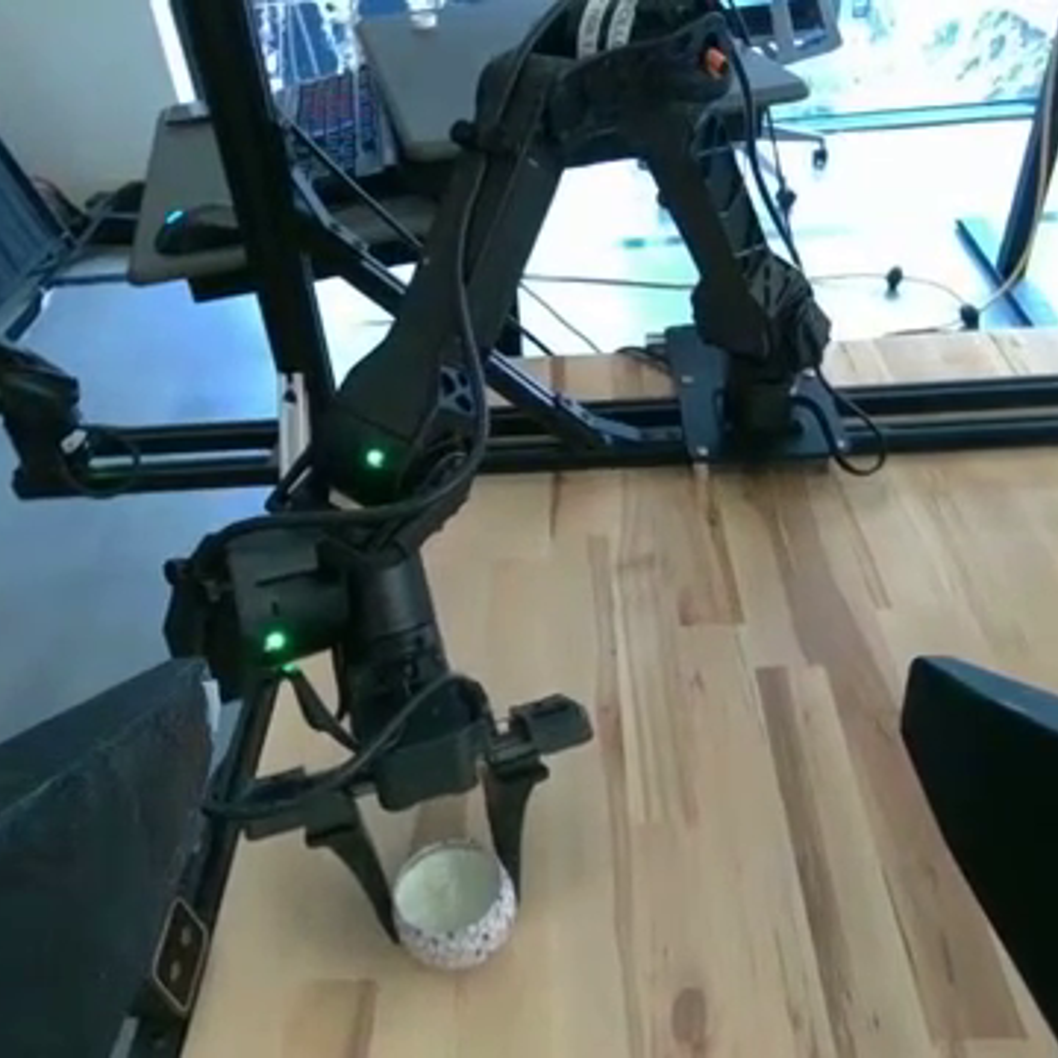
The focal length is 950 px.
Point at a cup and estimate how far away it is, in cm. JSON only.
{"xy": [448, 900], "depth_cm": 49.2}
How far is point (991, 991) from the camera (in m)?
0.46
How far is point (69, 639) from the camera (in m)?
1.93
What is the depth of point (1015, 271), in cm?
261.6
